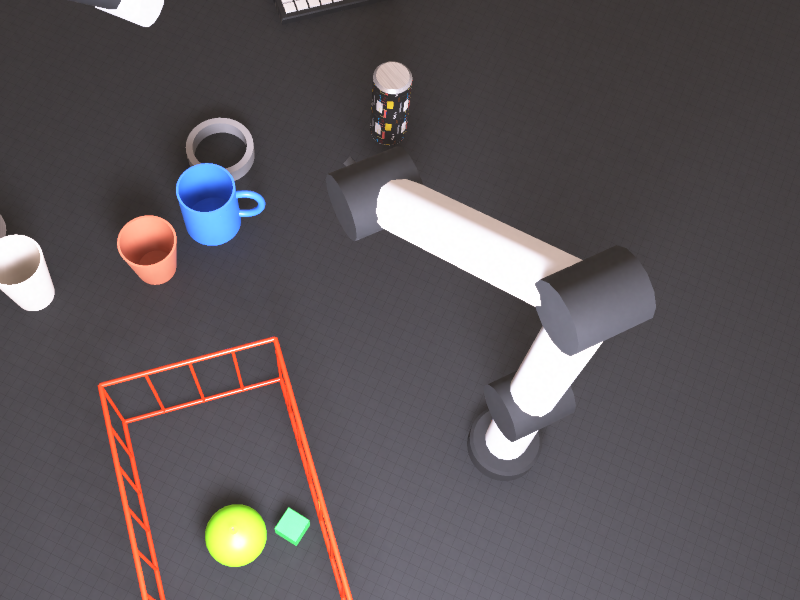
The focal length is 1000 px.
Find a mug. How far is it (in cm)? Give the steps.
Pixel: (208, 196)
Opposite edges: (186, 171), (238, 229)
Apparent span = sqrt((238 - 186)^2 + (229 - 171)^2) = 78 px
True span: about 10.4 cm
Distance from the camera = focal length * true span / apparent span = 1000 * 10.4 / 78 = 133.3 cm
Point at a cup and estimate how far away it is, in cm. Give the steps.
Pixel: (149, 248)
Opposite edges: (129, 221), (174, 272)
Apparent span = sqrt((174 - 129)^2 + (272 - 221)^2) = 68 px
True span: about 8.7 cm
Distance from the camera = focal length * true span / apparent span = 1000 * 8.7 / 68 = 127.9 cm
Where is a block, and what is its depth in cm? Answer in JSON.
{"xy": [292, 526], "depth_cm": 119.6}
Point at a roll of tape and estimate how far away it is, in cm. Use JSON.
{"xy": [222, 128], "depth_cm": 143.7}
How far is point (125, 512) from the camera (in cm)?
107.4
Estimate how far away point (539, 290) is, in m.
0.841
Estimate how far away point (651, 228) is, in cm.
142.5
